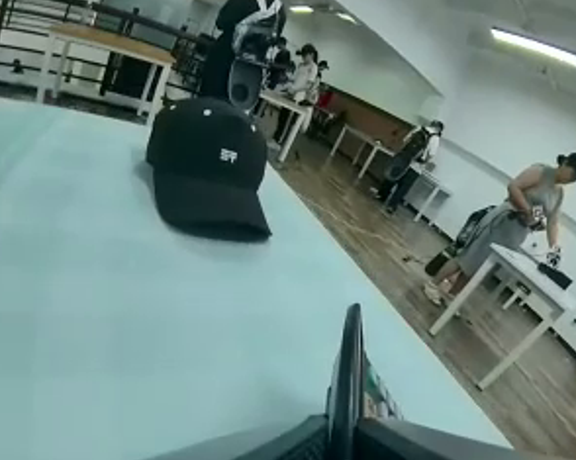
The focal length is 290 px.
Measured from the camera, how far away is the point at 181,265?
28.8cm

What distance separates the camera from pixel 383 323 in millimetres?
340

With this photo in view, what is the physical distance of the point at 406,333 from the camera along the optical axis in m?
0.338

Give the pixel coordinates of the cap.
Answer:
(206,171)

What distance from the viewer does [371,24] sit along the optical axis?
11.750 ft

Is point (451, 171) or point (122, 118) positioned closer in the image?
point (122, 118)

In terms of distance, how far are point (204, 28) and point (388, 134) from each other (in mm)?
5913

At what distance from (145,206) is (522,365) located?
2.996 metres

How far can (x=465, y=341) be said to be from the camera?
1916 millimetres

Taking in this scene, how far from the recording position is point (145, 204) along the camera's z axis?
35.2 centimetres

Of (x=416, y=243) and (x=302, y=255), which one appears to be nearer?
(x=302, y=255)

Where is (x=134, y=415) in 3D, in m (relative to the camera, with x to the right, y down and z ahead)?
(-0.097, 0.108, 0.151)

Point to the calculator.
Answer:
(347,388)

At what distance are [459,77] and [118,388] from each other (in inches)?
237.50

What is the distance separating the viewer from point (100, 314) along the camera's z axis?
20.3 centimetres

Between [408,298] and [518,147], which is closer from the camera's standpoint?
[408,298]

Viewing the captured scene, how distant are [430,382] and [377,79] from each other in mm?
6830

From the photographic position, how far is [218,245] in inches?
13.50

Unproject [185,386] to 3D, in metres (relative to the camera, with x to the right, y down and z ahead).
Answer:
(-0.073, 0.104, 0.182)
